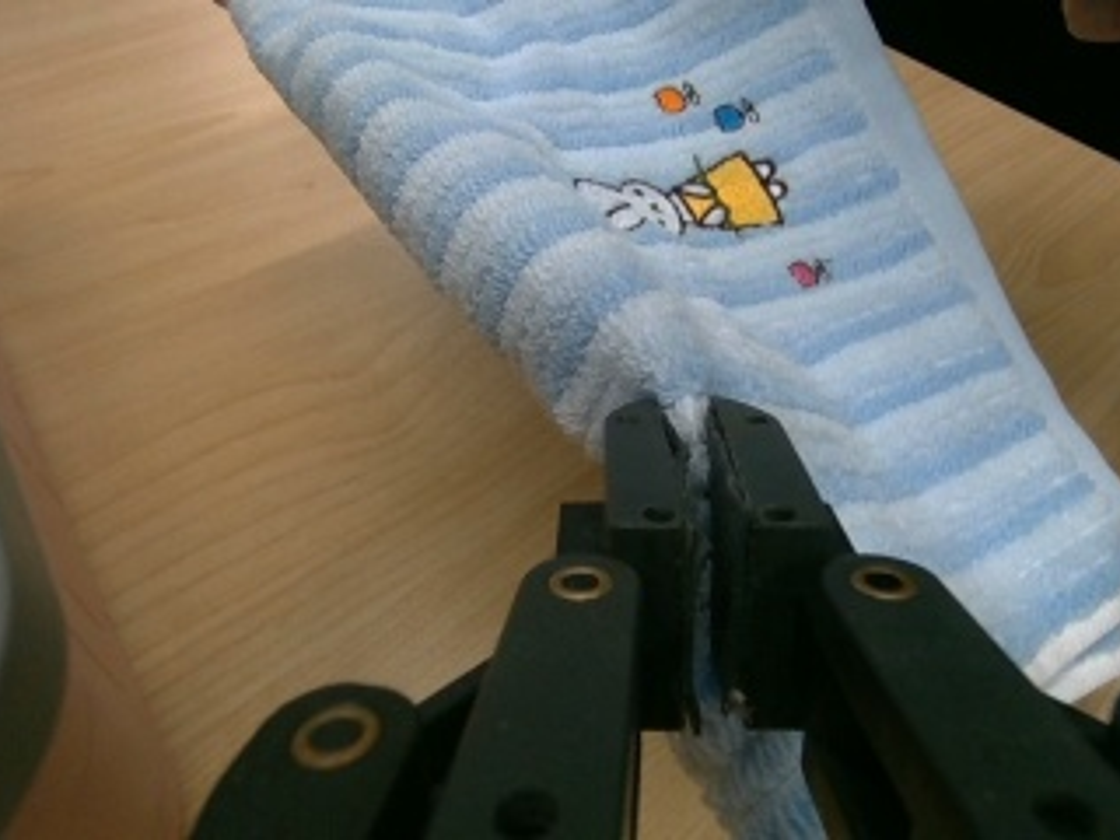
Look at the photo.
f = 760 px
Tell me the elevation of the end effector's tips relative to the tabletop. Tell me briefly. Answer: The drop is 88mm.
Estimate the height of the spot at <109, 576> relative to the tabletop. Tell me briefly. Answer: It's 0mm up.
